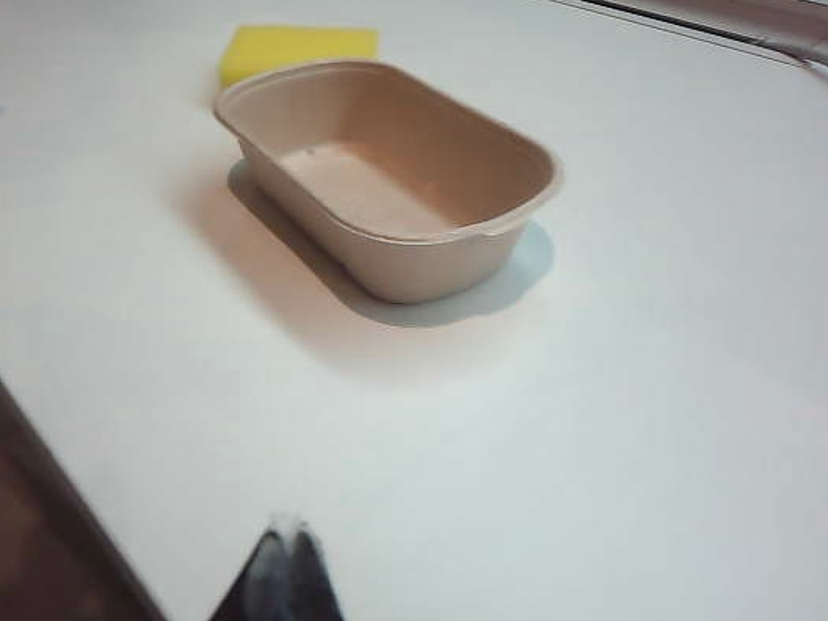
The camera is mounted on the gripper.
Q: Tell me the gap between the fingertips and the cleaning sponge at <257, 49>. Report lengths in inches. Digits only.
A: 17.1
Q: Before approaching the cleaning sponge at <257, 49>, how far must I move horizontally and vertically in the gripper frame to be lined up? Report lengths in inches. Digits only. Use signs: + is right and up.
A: -2.4, -1.8
